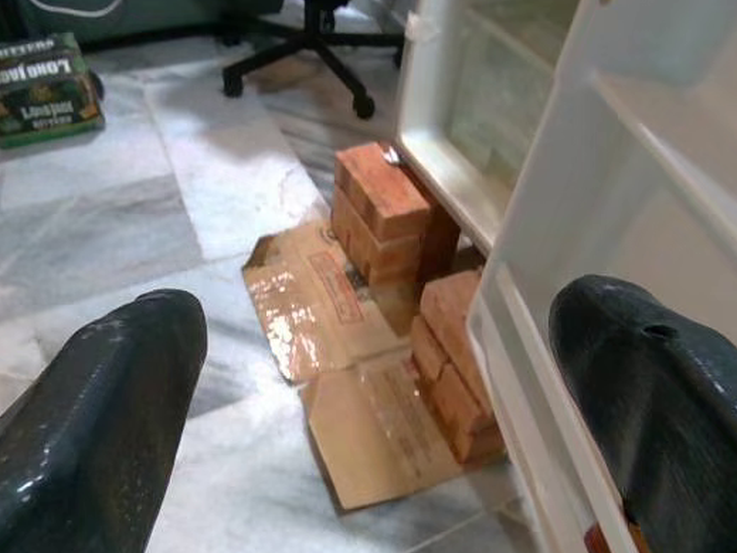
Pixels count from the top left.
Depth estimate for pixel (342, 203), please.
Around 108.0 cm
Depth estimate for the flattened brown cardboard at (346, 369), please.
Around 95.3 cm
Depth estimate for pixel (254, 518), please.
Around 78.4 cm
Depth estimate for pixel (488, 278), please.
Around 61.8 cm
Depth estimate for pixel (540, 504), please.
Around 52.5 cm
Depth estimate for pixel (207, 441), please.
Around 85.3 cm
